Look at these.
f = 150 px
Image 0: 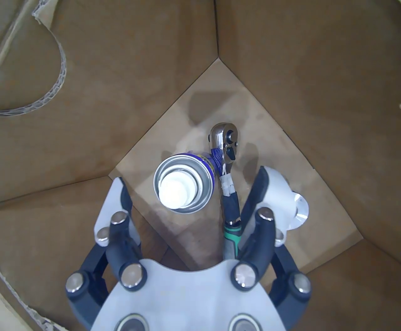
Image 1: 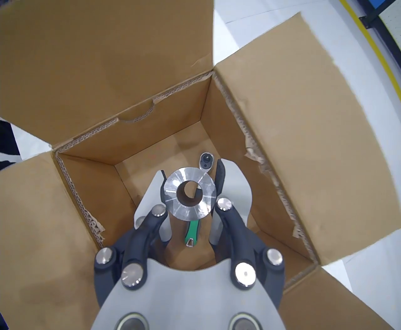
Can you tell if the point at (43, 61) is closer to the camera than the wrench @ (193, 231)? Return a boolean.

True

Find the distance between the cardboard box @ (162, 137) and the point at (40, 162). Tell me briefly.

That's roughly 20.2 cm.

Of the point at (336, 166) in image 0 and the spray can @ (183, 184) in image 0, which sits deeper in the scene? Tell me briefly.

Looks like the point at (336, 166) in image 0.

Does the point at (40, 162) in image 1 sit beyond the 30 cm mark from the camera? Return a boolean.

False

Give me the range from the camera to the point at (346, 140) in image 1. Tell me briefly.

Estimated at 17.1 cm.

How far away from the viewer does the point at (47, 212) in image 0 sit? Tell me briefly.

Approximately 13.7 cm.

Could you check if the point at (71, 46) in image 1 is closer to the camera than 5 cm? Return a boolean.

False

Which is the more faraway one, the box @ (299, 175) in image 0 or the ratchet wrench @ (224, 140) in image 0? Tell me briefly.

It would be the box.

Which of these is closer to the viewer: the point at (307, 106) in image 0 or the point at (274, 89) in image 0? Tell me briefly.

The point at (307, 106) in image 0.

